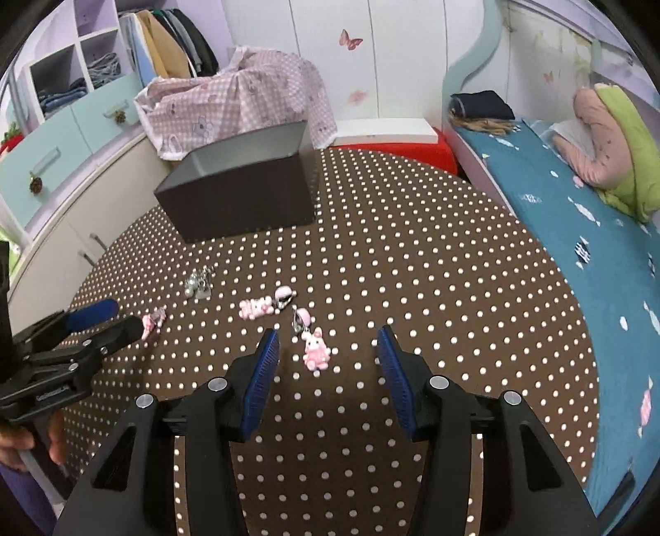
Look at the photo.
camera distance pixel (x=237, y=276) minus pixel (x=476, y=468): 112 mm
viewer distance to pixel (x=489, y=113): 868 mm
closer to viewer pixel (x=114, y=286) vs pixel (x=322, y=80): Pixel (x=114, y=286)
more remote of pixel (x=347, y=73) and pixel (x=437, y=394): Pixel (x=347, y=73)
